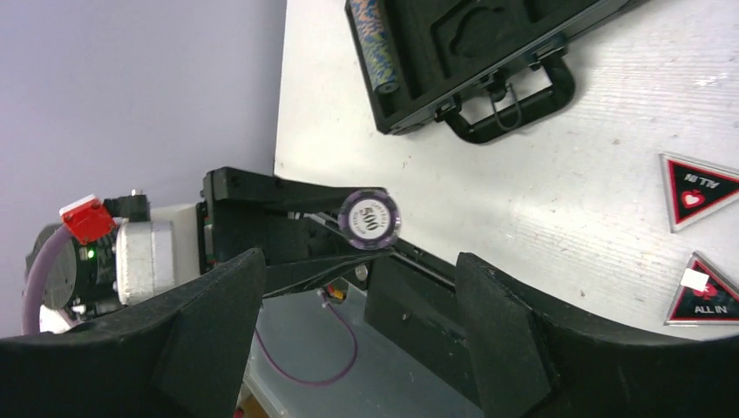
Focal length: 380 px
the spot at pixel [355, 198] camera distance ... 25.0 centimetres.
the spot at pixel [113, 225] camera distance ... 19.6 centimetres.
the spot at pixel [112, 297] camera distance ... 24.3 centimetres.
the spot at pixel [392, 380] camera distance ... 61.7 centimetres.
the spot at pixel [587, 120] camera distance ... 37.1 centimetres.
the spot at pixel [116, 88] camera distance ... 63.5 centimetres.
